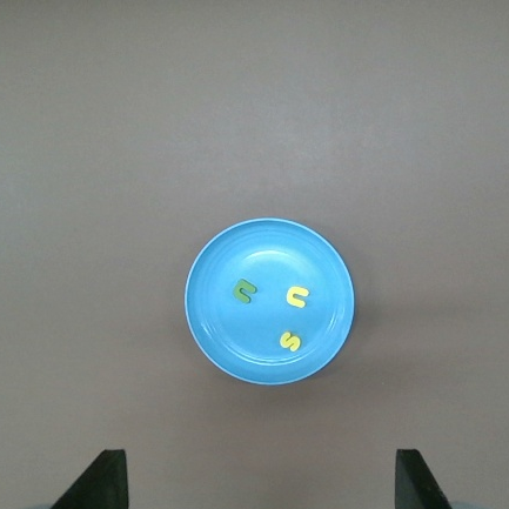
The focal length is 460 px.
Q1. Report the depth value at the blue plate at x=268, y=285. Measure in cm.
A1. approximately 54.7 cm

Q2. how about the blue plate, up or down from the tool axis in the gripper cam?
A2. up

